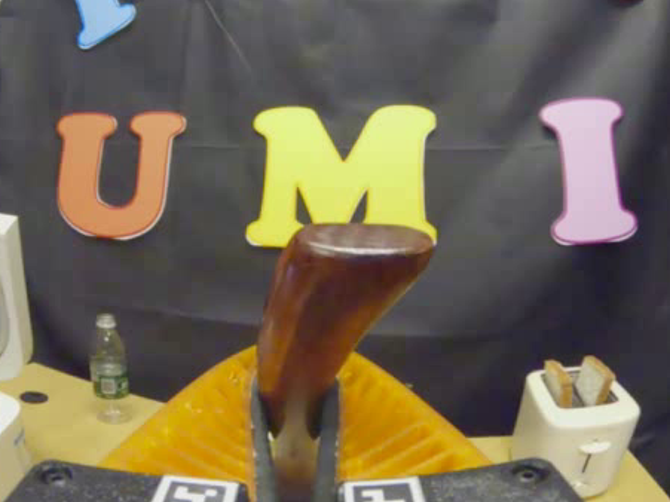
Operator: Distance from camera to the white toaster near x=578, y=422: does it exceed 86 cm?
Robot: Nope
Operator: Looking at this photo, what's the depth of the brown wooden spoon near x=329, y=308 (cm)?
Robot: 9.9 cm
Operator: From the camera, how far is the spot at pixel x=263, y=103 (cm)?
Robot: 89.7 cm
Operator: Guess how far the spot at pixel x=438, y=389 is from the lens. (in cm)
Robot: 84.7 cm
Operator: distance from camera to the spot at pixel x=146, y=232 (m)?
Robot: 0.902 m
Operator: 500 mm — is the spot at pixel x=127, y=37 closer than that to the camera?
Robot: Nope
